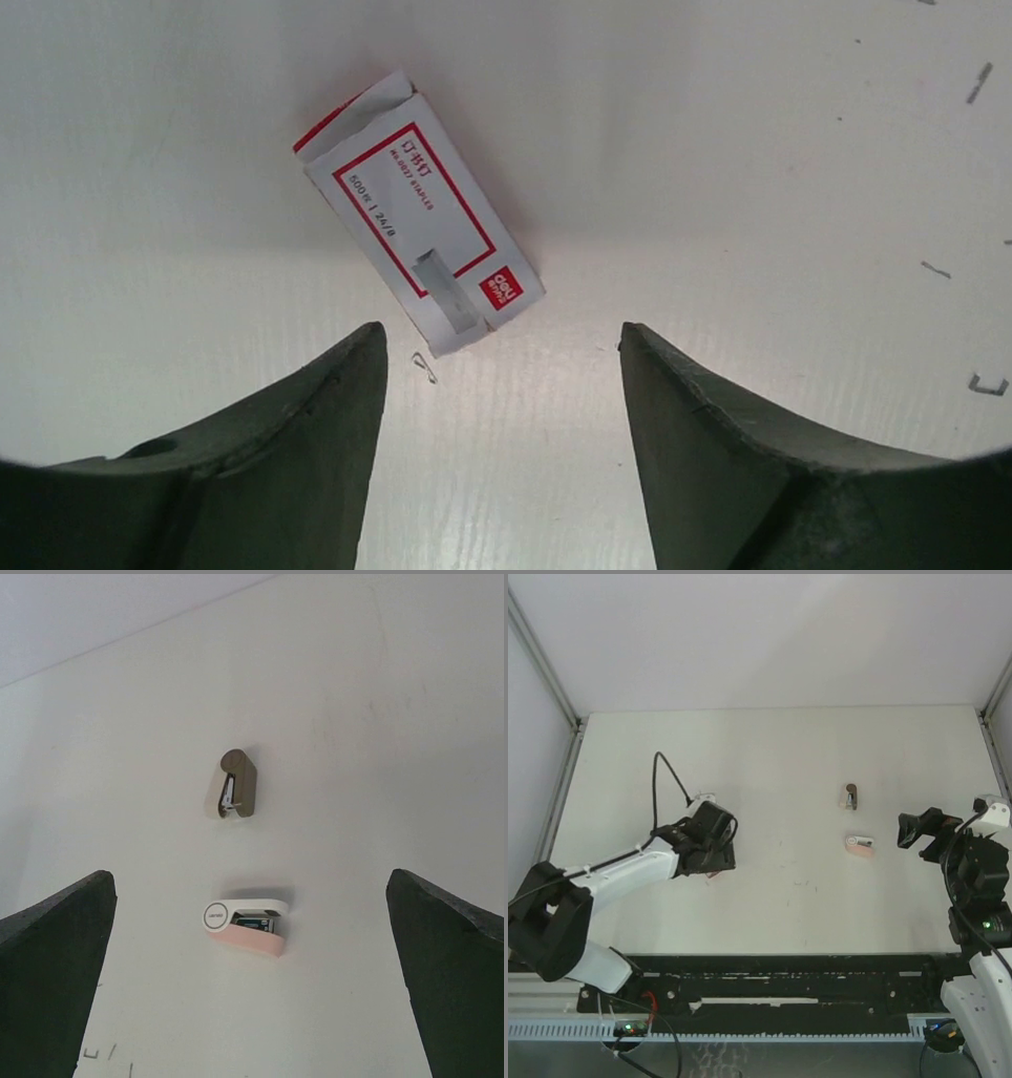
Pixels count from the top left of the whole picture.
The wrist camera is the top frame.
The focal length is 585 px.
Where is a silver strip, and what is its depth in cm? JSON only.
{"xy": [447, 290], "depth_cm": 16.9}
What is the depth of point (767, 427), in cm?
8.2
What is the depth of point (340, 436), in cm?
10.6
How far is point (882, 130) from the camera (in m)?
0.179
